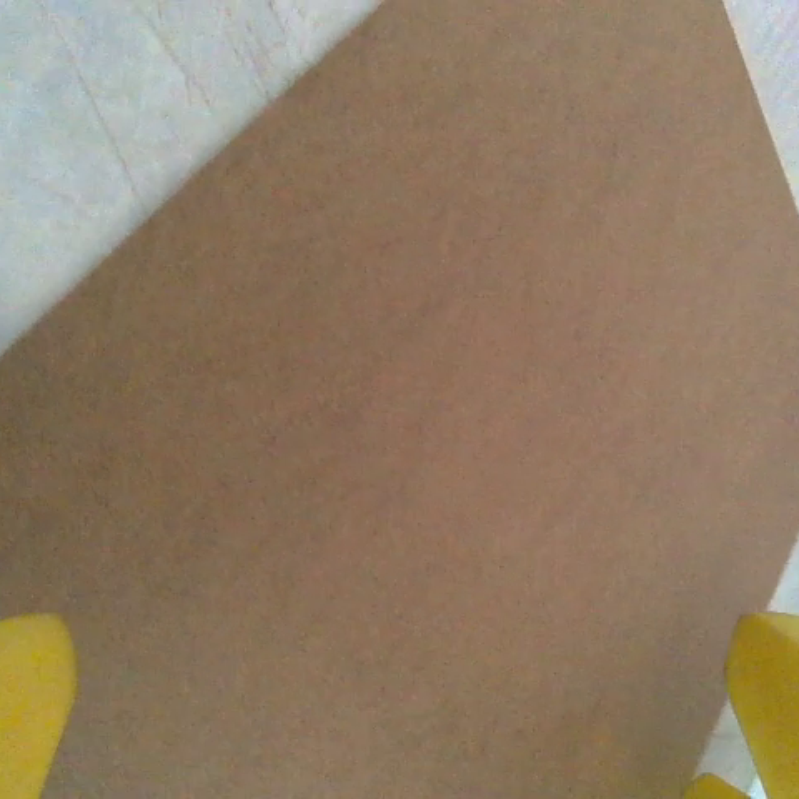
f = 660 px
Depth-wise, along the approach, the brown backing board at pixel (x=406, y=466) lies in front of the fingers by 8.4 centimetres.
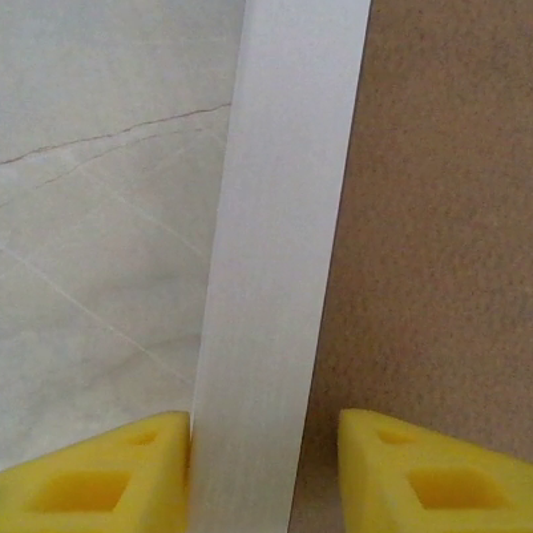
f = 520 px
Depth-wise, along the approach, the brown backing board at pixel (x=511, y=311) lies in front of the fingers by 2.7 centimetres.
